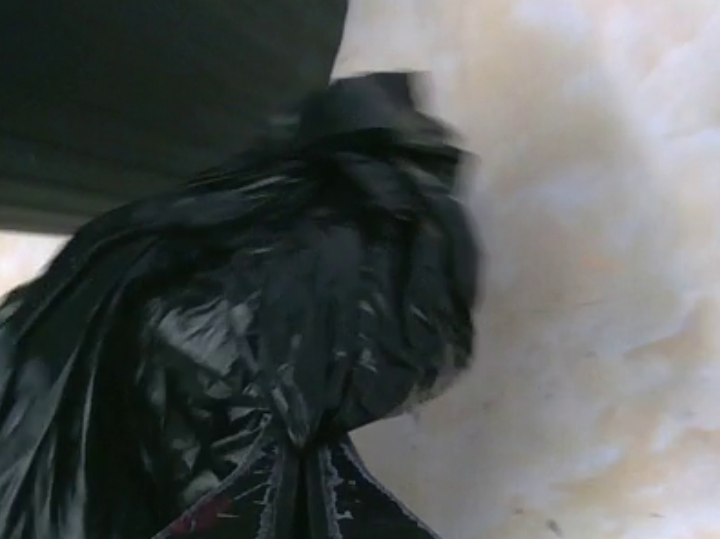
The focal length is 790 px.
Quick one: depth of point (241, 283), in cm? 14
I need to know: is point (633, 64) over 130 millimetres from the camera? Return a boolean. True
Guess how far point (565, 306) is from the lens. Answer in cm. 24
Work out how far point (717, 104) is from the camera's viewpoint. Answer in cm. 23
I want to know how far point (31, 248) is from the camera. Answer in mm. 358
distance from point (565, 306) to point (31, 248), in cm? 24
